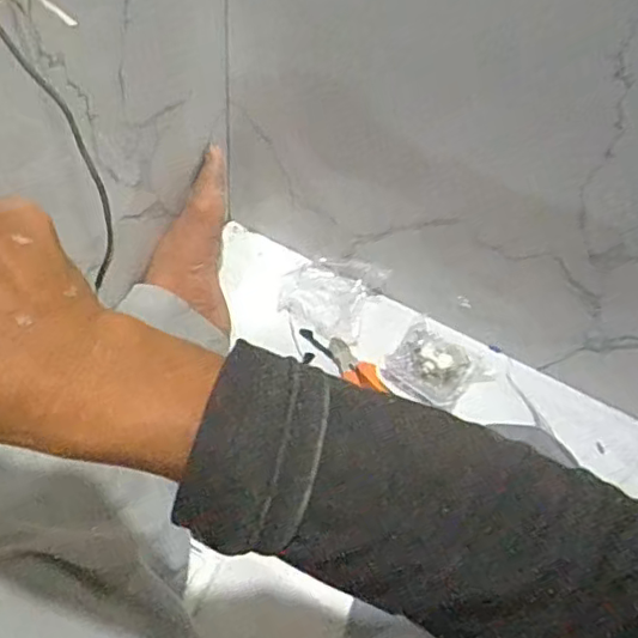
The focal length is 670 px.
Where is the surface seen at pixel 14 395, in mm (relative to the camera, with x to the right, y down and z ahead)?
(-108, 27, 232)

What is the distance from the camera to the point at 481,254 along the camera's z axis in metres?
0.742

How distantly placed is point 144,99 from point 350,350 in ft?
1.183

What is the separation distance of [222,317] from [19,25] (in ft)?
1.290

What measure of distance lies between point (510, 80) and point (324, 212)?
0.859 ft

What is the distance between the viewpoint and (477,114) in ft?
2.117

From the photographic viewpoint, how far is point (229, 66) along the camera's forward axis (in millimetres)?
689

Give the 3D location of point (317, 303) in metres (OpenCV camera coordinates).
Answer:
(-0.002, -0.019, 0.823)

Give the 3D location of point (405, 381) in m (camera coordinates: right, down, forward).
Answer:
(0.098, 0.071, 0.773)

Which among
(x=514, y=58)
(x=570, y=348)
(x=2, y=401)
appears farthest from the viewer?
(x=570, y=348)

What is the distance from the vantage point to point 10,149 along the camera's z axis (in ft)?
1.418

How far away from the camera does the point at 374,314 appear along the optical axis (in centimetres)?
80.5

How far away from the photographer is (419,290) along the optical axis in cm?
82.0

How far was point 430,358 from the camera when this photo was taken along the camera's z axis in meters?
0.762

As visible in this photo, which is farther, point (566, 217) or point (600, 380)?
point (600, 380)

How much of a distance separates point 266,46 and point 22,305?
0.501 m

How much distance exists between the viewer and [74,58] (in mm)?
477

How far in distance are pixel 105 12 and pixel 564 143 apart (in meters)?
0.385

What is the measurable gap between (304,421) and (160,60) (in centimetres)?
44.0

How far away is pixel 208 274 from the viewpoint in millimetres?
735

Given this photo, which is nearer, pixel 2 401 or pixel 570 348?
pixel 2 401

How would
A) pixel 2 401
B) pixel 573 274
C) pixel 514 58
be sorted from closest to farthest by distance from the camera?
pixel 2 401
pixel 514 58
pixel 573 274

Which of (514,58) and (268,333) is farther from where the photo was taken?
(268,333)
